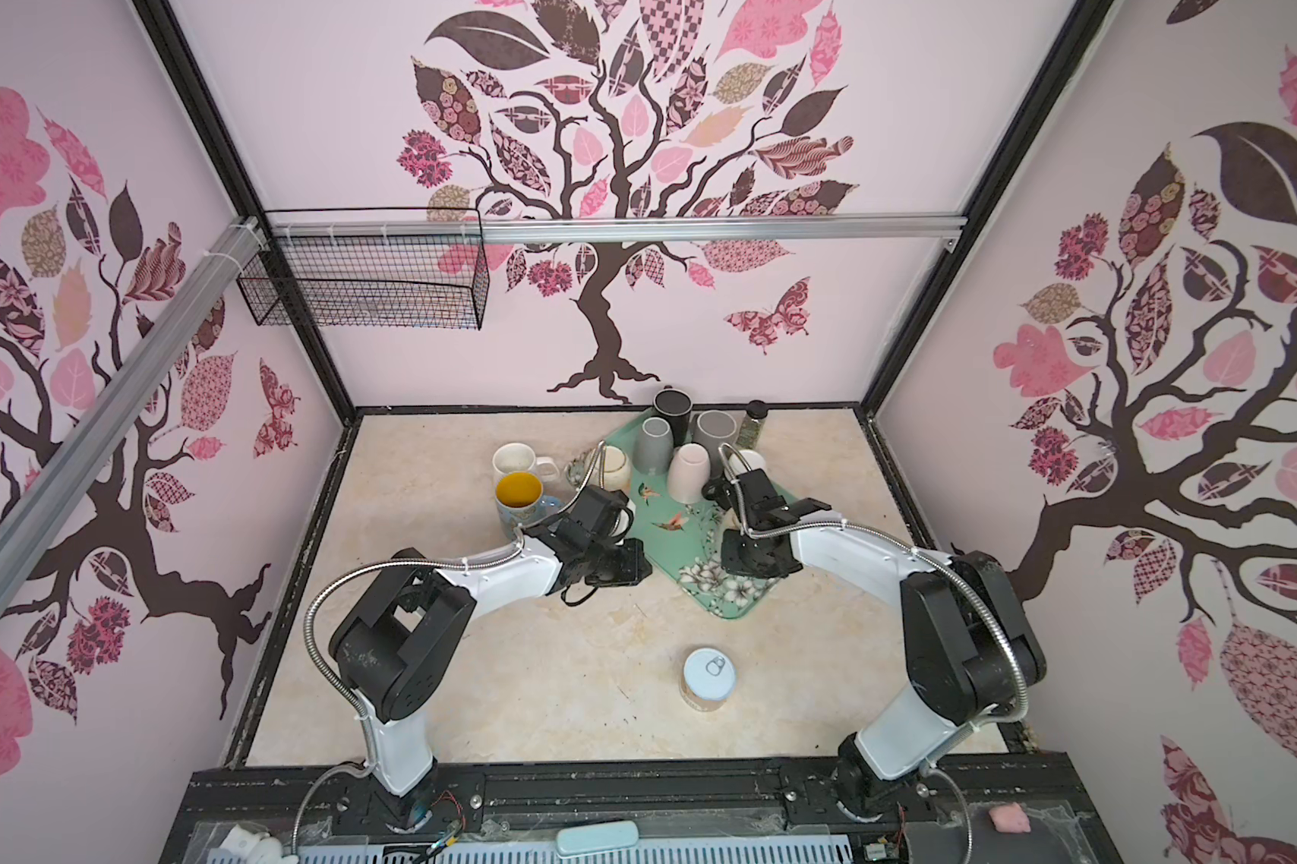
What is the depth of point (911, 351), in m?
1.133
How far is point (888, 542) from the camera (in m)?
0.570
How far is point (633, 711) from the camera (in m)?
0.835
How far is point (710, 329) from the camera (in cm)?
114.6
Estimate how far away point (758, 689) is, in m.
0.856
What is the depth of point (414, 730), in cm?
58.8
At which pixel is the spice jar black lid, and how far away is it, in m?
(749, 434), 1.126 m
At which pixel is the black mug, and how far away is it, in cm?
(673, 403), 111.1 cm
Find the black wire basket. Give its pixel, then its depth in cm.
(339, 256), 95.0 cm
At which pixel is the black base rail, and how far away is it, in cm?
(806, 796), 75.1 cm
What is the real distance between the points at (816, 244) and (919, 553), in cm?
69.3
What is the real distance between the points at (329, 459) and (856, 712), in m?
1.103
